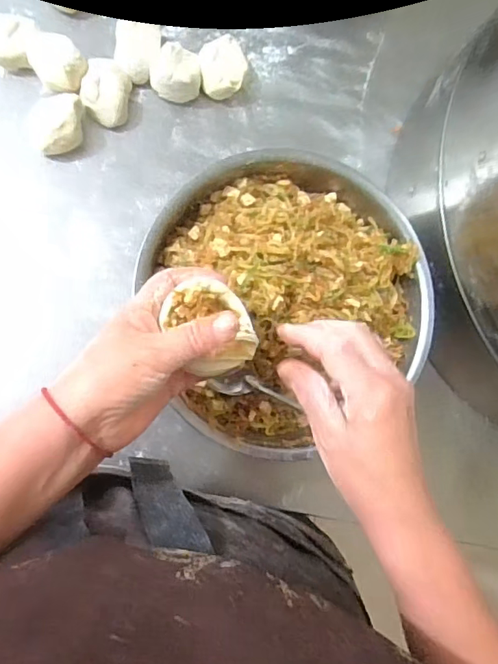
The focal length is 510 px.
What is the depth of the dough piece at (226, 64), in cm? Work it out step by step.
Edges: (223, 35), (223, 100)
True size ≈ 6.4 cm
Size in pixels = 100 − 35 = 65 px
Distance = focal length × true size ÷ size in pixels = 510 × 6.4 ÷ 65 = 50.2 cm
